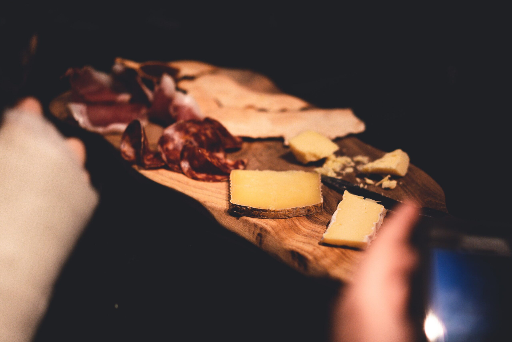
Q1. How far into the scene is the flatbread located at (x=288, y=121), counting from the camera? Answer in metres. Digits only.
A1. 0.460

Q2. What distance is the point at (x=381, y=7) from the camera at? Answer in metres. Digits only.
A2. 0.510

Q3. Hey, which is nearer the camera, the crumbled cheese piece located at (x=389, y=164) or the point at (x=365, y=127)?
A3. crumbled cheese piece located at (x=389, y=164)

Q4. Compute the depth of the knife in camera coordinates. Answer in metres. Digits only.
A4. 0.347

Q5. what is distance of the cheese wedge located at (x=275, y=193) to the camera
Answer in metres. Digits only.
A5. 0.347

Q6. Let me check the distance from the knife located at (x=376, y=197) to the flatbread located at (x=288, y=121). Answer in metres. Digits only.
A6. 0.144

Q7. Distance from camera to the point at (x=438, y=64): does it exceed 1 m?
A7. no

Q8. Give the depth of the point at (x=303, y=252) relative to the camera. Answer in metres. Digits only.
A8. 0.301

